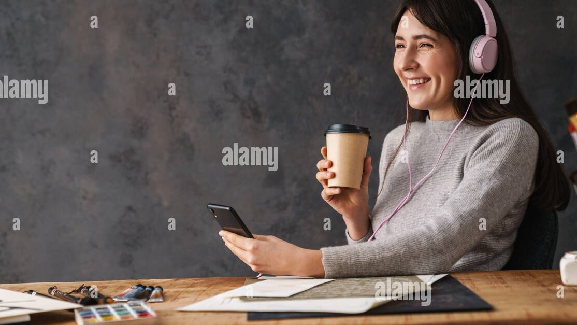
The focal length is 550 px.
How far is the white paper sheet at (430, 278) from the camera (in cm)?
115.6
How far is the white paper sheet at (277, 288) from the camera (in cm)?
112.9
